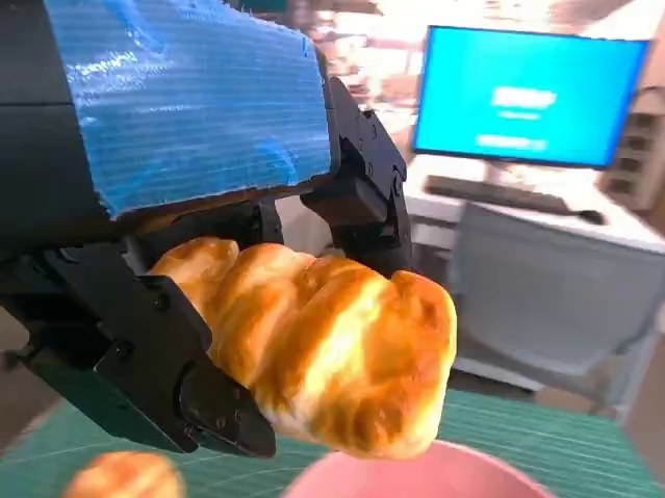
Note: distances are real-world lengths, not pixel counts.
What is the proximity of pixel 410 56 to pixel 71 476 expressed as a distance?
7.181 ft

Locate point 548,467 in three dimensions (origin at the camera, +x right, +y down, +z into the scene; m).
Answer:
(0.216, 0.218, 0.401)

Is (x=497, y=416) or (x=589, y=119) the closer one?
(x=497, y=416)

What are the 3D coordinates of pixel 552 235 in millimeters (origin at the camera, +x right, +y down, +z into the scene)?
(487, -30, 902)

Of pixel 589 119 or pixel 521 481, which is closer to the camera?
pixel 521 481

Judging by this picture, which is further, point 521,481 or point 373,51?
point 373,51

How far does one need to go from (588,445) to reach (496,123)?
0.879 metres

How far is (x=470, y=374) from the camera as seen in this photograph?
1602 mm

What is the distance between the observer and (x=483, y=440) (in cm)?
42.3

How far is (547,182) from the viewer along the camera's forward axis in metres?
1.400

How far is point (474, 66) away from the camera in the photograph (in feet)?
3.469

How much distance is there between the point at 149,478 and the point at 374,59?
2.173m

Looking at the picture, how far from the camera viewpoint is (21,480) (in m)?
0.318

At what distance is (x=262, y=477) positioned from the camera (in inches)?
13.76

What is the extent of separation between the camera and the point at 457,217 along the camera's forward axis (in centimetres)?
113.9

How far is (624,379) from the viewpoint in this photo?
3.052 feet

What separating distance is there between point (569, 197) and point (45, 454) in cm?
137.8

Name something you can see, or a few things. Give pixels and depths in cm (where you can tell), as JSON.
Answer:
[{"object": "roll", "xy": [334, 360]}, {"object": "monitor", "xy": [530, 95], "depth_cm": 106.7}]
